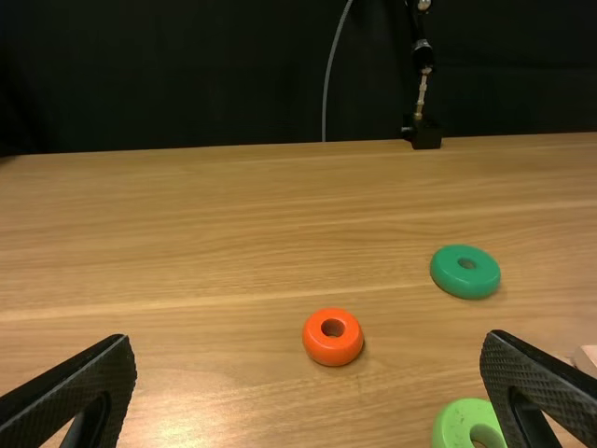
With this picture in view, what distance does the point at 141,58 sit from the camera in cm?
60.2

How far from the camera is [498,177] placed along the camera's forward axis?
504mm

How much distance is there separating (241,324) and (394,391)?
0.122m

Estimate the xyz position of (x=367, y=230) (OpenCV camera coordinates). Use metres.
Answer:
(0.070, 0.008, 0.395)

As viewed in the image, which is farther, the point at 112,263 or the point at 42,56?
the point at 42,56

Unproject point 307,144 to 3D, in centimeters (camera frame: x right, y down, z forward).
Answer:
(0.9, -12.8, 60.1)

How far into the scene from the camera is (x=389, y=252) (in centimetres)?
36.3

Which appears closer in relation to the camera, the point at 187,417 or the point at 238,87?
the point at 187,417

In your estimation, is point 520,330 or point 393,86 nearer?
point 520,330

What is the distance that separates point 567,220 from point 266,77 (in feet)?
1.648

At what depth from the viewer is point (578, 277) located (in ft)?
1.089

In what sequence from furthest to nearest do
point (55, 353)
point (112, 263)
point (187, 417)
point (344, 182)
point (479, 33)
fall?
1. point (479, 33)
2. point (344, 182)
3. point (112, 263)
4. point (55, 353)
5. point (187, 417)

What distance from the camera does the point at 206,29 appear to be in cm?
59.4

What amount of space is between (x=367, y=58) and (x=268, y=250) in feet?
1.467

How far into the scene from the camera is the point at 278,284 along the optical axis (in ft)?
1.065

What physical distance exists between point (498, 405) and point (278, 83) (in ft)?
2.132

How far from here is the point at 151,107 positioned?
64.7cm

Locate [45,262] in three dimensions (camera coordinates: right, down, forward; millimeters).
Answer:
(-246, 39, 347)

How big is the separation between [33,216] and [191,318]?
267mm

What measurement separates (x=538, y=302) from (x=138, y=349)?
32.4 cm

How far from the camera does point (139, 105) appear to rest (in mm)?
641

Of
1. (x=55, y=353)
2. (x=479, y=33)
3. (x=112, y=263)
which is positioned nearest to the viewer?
(x=55, y=353)

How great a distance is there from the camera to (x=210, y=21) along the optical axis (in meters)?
0.589
